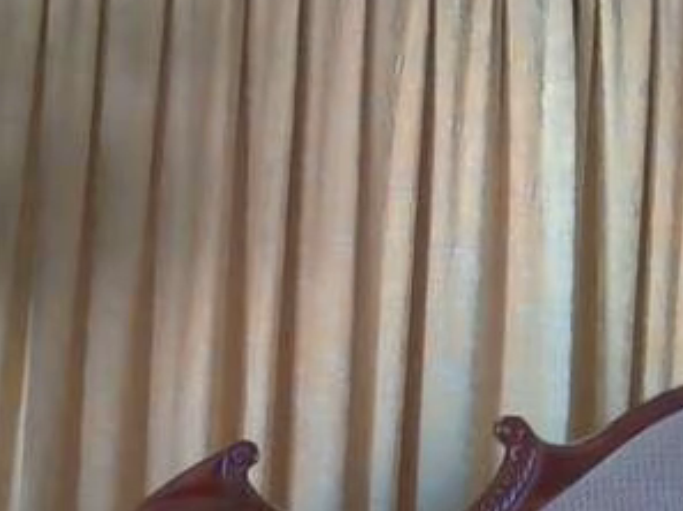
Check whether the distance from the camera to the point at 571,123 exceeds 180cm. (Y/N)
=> Y
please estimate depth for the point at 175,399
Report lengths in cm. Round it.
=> 234cm
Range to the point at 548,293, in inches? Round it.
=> 94in
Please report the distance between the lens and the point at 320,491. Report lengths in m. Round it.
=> 2.33m
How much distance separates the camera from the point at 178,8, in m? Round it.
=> 2.46m
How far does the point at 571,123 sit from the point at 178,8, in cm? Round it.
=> 109cm
